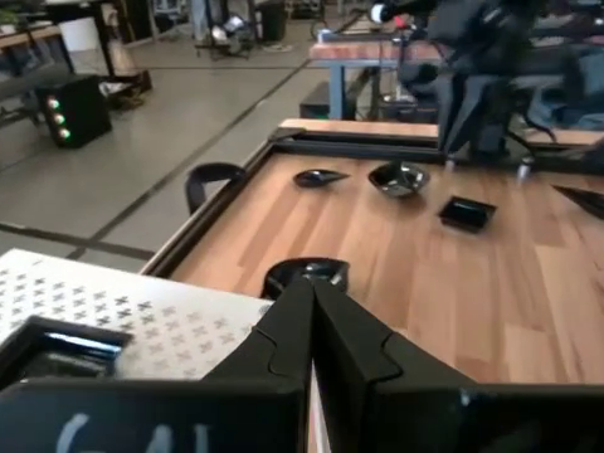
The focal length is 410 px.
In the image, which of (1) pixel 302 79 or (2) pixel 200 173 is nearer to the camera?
(2) pixel 200 173

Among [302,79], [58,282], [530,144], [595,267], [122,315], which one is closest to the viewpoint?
[122,315]

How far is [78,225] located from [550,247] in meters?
2.405

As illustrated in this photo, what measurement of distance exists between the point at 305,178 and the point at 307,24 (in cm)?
607.4

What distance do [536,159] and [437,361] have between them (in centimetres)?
68.7

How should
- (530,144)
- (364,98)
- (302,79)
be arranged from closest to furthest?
(530,144) → (364,98) → (302,79)

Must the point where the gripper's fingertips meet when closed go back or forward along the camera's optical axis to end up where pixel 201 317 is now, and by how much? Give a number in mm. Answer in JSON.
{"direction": "forward", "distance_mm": 105}

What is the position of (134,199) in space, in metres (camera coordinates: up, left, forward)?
(0.172, 1.071, 2.534)

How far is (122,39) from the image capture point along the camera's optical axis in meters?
5.229

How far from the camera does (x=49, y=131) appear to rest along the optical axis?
3567mm

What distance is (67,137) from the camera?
327.2 cm

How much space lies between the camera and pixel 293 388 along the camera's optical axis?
0.035 m

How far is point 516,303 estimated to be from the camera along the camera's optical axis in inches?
16.70

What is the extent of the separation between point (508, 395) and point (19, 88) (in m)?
3.990

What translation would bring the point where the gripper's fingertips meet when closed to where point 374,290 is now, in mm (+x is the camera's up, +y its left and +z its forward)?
(-50, -75, 343)

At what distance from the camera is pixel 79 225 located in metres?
2.295

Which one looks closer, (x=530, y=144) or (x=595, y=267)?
(x=595, y=267)

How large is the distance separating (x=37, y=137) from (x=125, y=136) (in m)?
0.881

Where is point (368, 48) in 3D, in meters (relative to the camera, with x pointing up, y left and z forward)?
(0.712, -0.261, 1.644)

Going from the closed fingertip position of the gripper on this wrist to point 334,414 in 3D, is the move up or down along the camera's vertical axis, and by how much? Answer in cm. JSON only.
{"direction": "down", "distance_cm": 1.8}

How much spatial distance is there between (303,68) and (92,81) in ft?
8.541

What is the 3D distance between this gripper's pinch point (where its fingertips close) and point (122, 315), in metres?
0.152

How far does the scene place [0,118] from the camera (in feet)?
10.409

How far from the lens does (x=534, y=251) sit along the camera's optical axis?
495 millimetres

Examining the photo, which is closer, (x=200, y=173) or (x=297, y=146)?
(x=200, y=173)

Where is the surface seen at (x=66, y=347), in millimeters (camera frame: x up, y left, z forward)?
(-60, 117, 194)

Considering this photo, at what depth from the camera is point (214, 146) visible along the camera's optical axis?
3190 mm
